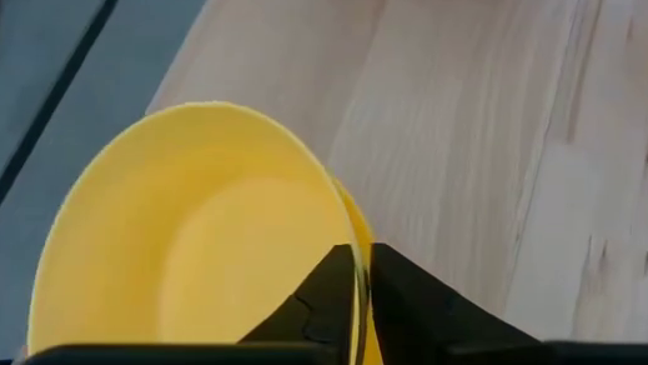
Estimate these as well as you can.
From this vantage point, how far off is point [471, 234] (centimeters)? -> 16.3 centimeters
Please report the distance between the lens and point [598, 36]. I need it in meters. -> 0.340 meters
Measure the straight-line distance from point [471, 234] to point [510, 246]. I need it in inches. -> 0.6 inches
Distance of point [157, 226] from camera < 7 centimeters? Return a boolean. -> false
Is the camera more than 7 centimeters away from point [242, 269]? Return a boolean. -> true
